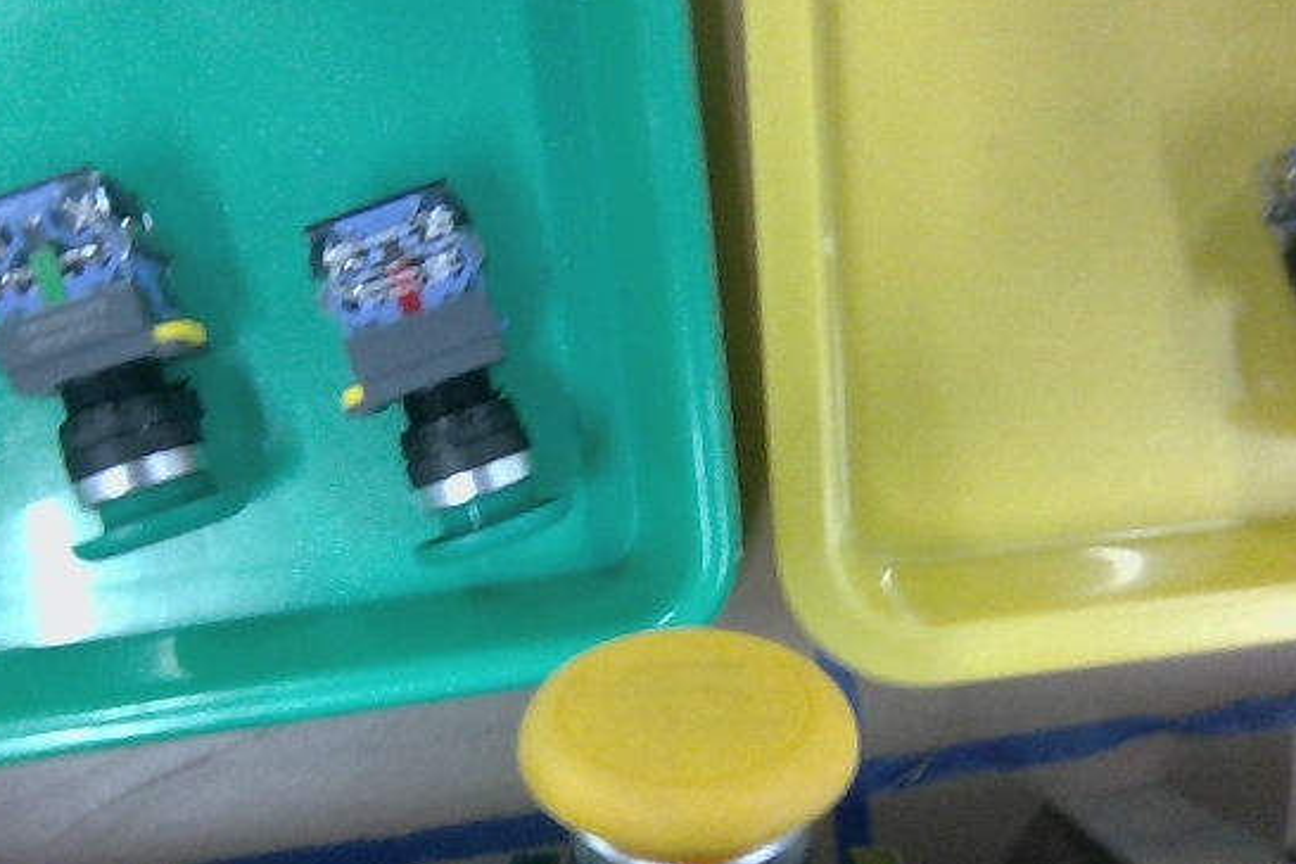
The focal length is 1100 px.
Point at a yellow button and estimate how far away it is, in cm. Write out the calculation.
Pixel: (687, 746)
Edge pixels: (521, 747), (858, 747)
Apparent size = 858 - 521 = 337 px
True size ~ 4.1 cm
Depth = focal length * true size / apparent size = 1100 * 4.1 / 337 = 13.4 cm
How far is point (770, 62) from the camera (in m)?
0.233
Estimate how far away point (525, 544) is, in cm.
27.4
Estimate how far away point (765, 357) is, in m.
0.244
